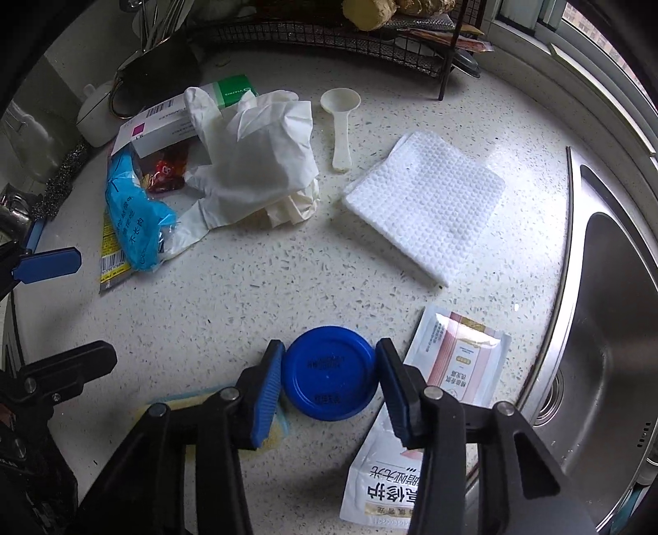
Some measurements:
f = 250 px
| sensor-to-spot at (445, 332) distance | 11.5cm. |
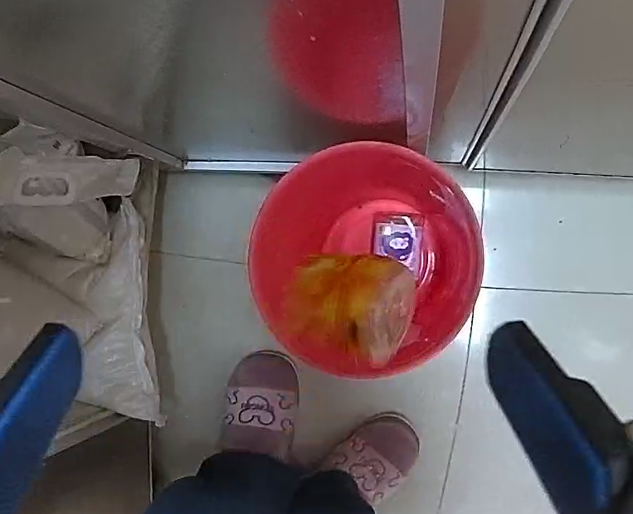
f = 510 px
| sensor-to-spot at (625, 395) distance | 58.1cm. |
